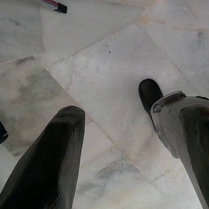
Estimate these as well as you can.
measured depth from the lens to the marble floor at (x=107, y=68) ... 63.5 cm
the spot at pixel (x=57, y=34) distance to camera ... 64.1 cm
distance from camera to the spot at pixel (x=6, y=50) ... 67.3 cm
